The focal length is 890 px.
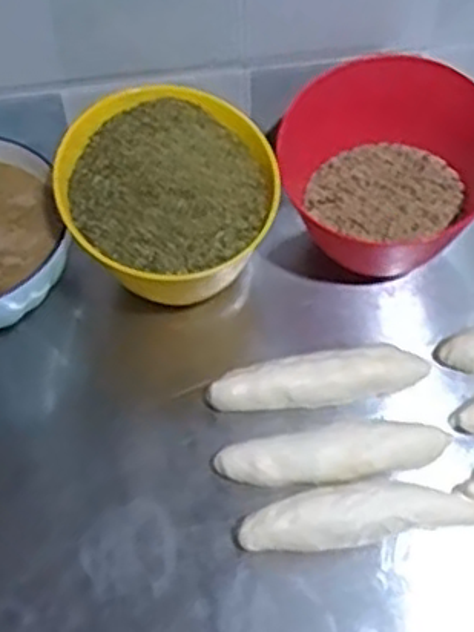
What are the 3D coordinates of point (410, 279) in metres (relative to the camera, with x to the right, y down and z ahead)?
(0.140, -0.030, 0.731)

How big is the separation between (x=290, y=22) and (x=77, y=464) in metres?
0.378

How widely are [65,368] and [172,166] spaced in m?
0.217

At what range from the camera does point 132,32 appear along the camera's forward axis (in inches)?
27.99

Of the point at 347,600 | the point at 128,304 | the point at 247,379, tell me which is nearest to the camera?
the point at 347,600

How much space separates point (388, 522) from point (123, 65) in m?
0.423

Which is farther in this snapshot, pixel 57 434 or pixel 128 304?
pixel 128 304

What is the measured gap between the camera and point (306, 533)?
1.912ft

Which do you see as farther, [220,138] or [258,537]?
[220,138]

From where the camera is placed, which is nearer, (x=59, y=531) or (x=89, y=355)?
(x=59, y=531)

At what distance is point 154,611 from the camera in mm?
580

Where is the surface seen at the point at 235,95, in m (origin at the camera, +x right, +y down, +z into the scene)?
(-0.001, -0.186, 0.745)

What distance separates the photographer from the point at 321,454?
0.615 metres

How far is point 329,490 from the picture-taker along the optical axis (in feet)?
2.003

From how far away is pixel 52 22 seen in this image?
698mm

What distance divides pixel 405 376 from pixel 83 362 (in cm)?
26.5

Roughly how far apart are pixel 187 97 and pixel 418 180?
0.193 meters

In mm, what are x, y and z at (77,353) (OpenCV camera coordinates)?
(-134, 31, 745)

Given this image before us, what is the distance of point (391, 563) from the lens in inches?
23.61

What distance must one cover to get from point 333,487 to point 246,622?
0.348ft

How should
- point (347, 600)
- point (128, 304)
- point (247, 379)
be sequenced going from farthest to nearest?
point (128, 304)
point (247, 379)
point (347, 600)

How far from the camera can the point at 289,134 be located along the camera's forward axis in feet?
2.255

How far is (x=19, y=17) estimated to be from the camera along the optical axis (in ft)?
2.274
